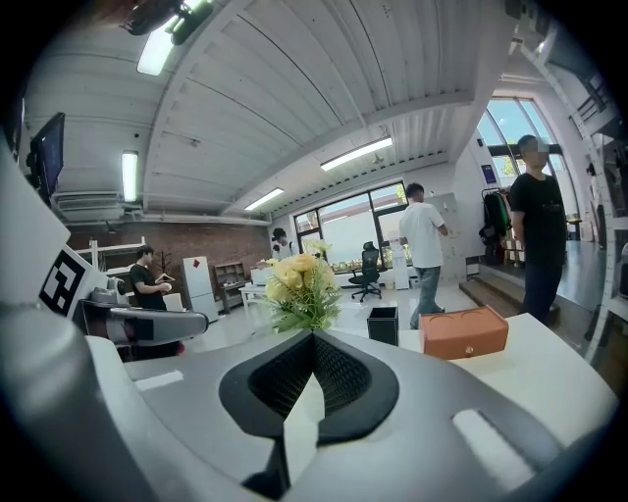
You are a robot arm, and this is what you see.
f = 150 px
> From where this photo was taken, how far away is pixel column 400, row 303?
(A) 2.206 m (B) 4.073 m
(A)
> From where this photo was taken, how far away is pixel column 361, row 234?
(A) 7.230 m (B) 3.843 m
(B)
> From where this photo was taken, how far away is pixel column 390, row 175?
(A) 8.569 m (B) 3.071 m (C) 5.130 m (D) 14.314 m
(B)
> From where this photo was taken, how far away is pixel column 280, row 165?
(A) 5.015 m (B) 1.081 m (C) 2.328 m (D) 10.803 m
(C)
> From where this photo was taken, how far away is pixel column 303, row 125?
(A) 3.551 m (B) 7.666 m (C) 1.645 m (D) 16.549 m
(C)
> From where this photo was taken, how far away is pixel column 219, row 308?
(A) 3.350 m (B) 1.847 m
(A)
